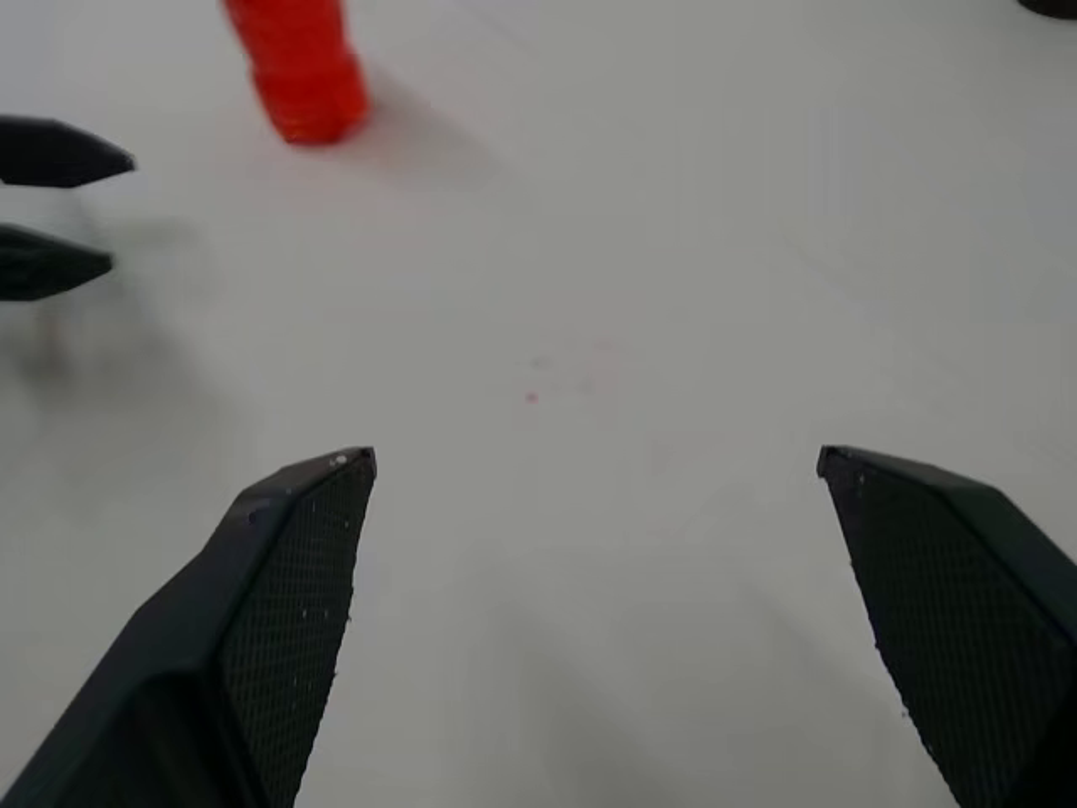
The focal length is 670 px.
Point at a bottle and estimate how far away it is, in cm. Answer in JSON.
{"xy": [305, 63], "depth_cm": 34.7}
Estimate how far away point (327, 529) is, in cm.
8.3
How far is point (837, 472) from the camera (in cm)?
9.9
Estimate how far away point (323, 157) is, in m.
0.375
